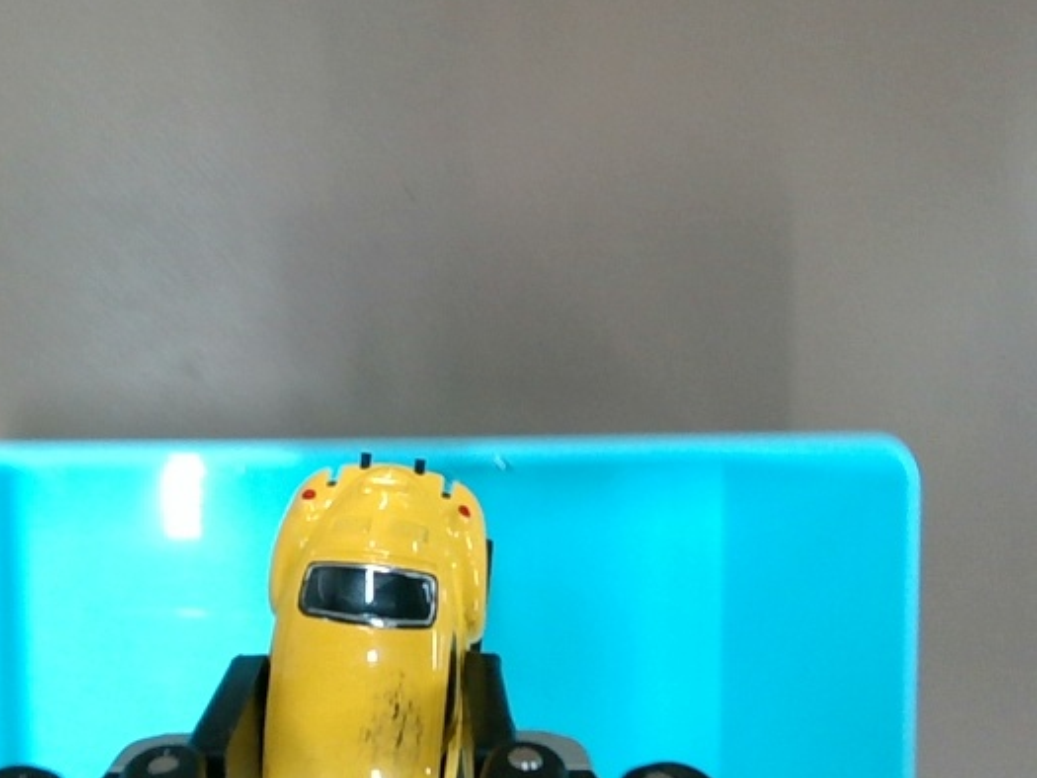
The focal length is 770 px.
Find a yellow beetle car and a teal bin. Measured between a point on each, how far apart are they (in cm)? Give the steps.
Yellow beetle car: pixel (380, 555), depth ≈ 14.4 cm
Teal bin: pixel (6, 605), depth ≈ 28.9 cm
Difference in the image plane ≈ 15.5 cm
Depth difference = 28.9 - 14.4 = 14.5 cm
Total distance = sqrt(difference in the image plane^2 + depth difference^2) = sqrt(15.5^2 + 14.5^2) = 21.2 cm
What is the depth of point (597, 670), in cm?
32.7
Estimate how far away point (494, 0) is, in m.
0.32
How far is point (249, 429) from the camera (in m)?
0.30
